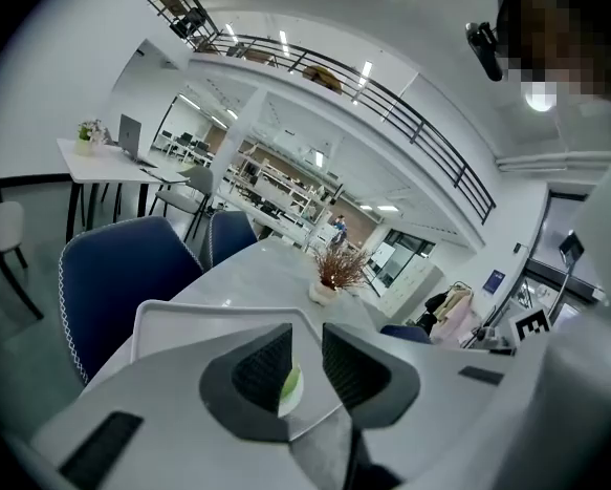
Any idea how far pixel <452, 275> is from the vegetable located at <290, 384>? 4.50 m
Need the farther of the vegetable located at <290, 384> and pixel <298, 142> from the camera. pixel <298, 142>
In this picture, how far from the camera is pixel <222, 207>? 3.17 m
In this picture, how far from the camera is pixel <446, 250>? 3.47 m
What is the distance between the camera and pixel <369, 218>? 5.54 m
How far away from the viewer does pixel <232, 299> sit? 0.37 m
